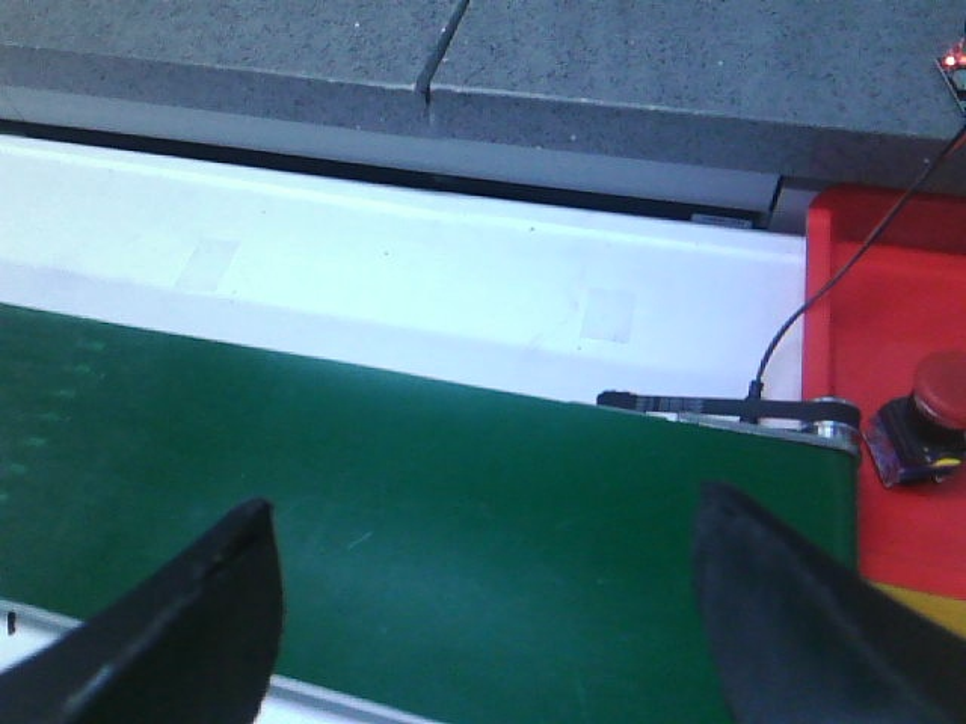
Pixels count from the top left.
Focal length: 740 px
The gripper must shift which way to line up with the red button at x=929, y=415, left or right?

Right!

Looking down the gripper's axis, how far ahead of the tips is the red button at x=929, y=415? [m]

Approx. 0.209 m.

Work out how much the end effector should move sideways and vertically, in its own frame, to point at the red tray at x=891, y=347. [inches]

The sideways and vertical offset from the gripper's axis to the red tray at x=891, y=347 is 9.1 in to the right and 3.2 in down.

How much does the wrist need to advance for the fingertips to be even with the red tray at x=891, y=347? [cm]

The red tray at x=891, y=347: 30.8 cm.

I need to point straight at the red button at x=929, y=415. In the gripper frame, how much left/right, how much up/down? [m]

You'd move 0.199 m to the right and 0.078 m down.

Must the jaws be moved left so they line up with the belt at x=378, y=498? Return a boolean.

true

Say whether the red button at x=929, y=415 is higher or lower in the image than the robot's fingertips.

In the image, the red button at x=929, y=415 appears higher than the robot's fingertips.

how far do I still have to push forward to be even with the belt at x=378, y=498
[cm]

18.6 cm in the pointing direction.

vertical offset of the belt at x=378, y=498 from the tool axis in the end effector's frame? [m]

The up/down move of the end effector in its own frame that lines it up with the belt at x=378, y=498 is 0.108 m down.

